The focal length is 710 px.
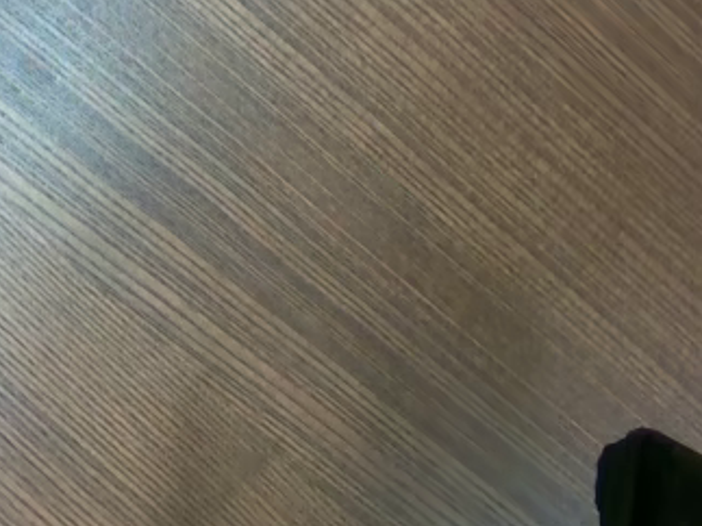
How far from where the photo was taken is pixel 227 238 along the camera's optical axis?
0.220 m

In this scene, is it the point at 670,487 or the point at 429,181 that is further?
the point at 429,181

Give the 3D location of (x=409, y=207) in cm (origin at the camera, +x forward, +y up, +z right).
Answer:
(22.9, 1.8, 1.8)

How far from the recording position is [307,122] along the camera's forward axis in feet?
0.726

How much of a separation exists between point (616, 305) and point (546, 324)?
0.025 metres

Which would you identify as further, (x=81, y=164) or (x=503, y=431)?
(x=503, y=431)

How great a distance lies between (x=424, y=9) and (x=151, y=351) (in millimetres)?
139

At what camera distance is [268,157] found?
22.0cm

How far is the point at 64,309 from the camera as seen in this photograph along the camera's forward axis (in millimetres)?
213

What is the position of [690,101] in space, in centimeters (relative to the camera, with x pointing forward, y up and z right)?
(24.3, 5.4, 11.2)

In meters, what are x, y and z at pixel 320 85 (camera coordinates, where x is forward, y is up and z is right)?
(0.221, 0.056, -0.010)

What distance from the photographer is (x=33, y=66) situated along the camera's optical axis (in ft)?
0.673

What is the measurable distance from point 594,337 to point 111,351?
0.157 metres

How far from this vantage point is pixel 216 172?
0.217 m

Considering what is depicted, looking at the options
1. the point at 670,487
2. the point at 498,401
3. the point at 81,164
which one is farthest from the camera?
the point at 498,401

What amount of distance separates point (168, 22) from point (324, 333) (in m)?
0.109

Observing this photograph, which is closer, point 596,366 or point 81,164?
point 81,164

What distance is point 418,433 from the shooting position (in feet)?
0.772

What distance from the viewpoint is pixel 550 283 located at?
0.239 meters

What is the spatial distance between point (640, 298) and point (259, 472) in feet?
0.451

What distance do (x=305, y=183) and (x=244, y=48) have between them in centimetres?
4.6

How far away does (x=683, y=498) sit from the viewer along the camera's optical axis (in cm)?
8.6

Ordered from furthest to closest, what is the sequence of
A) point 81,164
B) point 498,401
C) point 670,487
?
point 498,401
point 81,164
point 670,487
